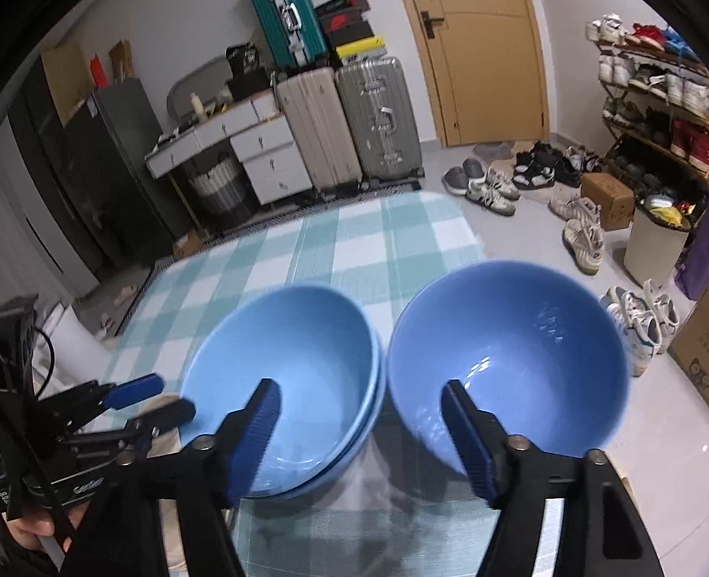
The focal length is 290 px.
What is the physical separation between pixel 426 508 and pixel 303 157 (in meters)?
1.922

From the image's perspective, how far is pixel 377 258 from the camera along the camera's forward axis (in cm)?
44.2

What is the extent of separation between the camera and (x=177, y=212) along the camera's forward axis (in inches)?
79.87

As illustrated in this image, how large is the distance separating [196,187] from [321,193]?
937mm

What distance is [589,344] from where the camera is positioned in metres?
0.190

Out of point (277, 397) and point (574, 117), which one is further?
point (574, 117)

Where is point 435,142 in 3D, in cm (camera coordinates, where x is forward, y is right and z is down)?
(217.4, 67.4, -124.6)

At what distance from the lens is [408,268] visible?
406 millimetres

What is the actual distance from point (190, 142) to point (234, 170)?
1.346ft

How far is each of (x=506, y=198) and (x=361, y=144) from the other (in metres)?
0.926

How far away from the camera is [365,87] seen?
54.94 inches

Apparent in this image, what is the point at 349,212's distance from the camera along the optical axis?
573mm

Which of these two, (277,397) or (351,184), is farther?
(351,184)

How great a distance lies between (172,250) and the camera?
2.068 meters

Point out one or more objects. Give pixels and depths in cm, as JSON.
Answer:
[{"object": "single blue bowl", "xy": [528, 348], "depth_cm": 24.5}]

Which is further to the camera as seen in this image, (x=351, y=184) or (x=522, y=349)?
(x=351, y=184)

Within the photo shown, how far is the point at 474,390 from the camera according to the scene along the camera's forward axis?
245mm

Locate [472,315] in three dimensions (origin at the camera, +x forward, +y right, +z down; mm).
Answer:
(258, 112, 25)
